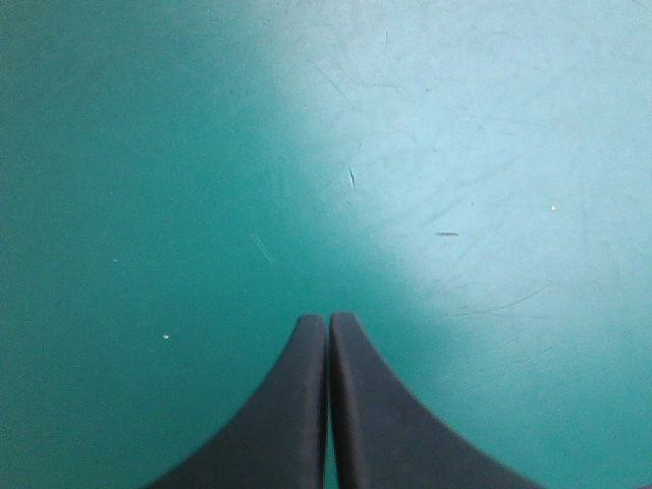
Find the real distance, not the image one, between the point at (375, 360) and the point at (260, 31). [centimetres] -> 18
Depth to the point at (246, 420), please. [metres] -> 0.08
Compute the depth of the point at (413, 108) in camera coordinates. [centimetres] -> 23
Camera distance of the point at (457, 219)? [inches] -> 9
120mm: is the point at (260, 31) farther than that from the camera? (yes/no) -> yes
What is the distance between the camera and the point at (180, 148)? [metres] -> 0.23
